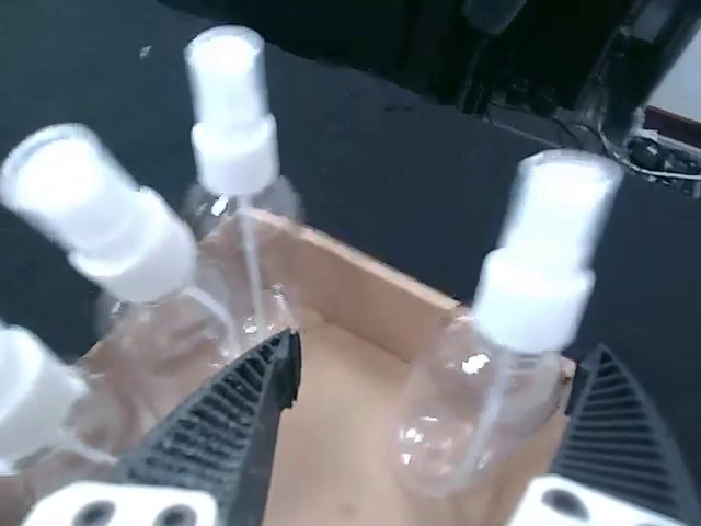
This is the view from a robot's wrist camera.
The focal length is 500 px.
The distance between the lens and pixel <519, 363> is 13.2 centimetres.
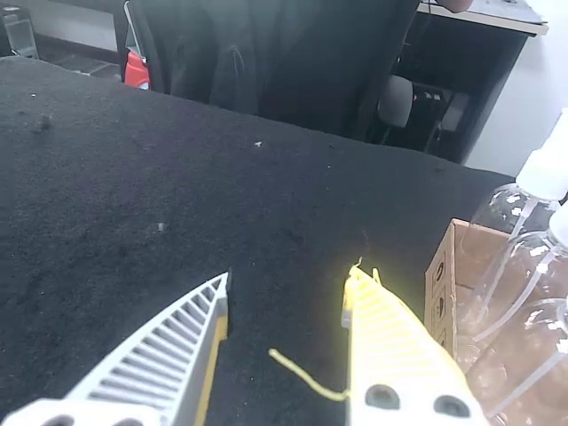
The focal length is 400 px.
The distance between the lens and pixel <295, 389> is 22.6 centimetres.
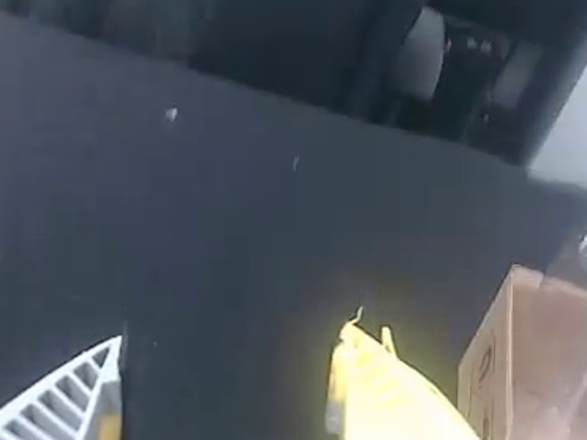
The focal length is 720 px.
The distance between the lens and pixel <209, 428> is 25.9 centimetres.
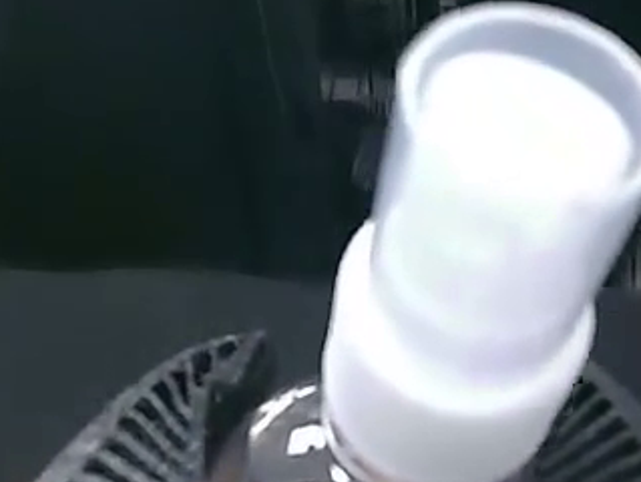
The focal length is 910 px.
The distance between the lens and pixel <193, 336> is 35.1 centimetres.
